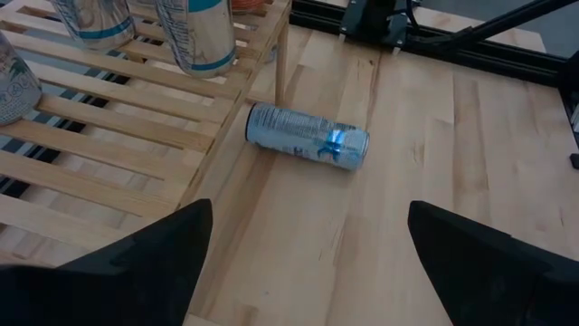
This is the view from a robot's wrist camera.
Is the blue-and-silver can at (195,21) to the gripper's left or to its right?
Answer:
left
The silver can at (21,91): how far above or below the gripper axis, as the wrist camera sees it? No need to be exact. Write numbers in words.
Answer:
up by thirty-six millimetres
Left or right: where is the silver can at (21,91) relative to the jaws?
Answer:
left
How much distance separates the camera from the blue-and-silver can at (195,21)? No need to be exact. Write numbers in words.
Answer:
one hundred ninety-six millimetres
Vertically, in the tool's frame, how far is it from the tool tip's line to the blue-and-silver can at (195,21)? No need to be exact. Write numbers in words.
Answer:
up by eighty millimetres
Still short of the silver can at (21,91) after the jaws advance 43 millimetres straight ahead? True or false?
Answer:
true
